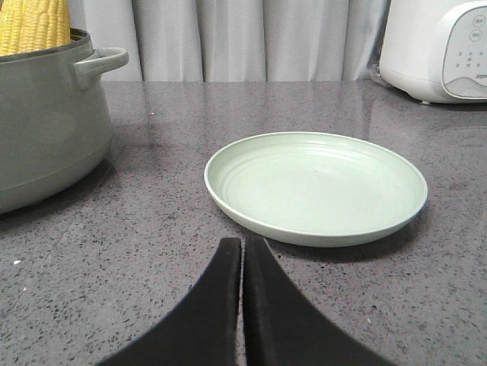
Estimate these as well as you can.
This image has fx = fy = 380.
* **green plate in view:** yes
